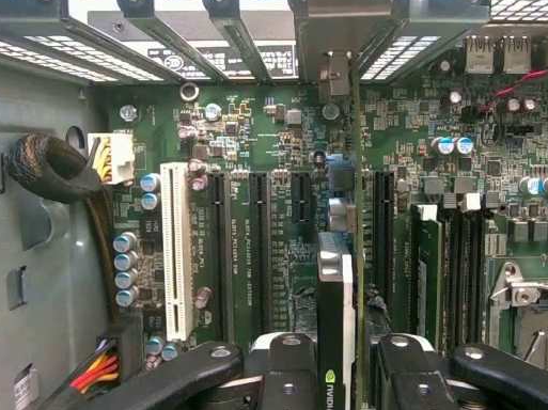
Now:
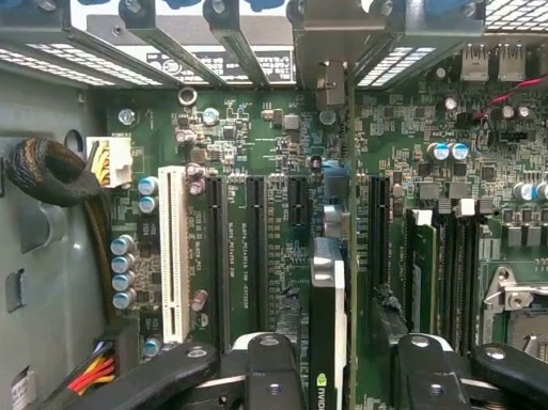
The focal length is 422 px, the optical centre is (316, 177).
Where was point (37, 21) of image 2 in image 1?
[34, 12]
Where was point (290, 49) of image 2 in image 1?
[292, 44]
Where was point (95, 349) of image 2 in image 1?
[98, 347]
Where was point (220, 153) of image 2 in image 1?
[223, 149]
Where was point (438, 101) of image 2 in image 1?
[442, 95]
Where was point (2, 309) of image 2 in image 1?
[4, 306]
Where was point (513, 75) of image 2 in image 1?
[518, 67]
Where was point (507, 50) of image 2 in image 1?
[513, 42]
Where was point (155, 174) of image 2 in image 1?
[157, 170]
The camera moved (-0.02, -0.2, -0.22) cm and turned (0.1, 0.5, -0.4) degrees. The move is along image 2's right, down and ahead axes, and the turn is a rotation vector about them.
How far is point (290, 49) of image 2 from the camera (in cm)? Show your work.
In image 1: (292, 44)
Lens distortion: small
Corrected for the turn = (292, 44) rotated by (-0.1, -0.5, 0.4) degrees = (289, 45)
Disparity in y = 45 − 49 = -4 px, too small to triangulate
Depth ≈ 20.9 cm
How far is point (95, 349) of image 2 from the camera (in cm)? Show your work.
In image 1: (98, 347)
Lens distortion: small
Corrected for the turn = (98, 347) rotated by (-0.1, -0.5, 0.4) degrees = (92, 347)
Disparity in x = 92 − 95 = -3 px, too small to triangulate
Depth ≈ 19.0 cm
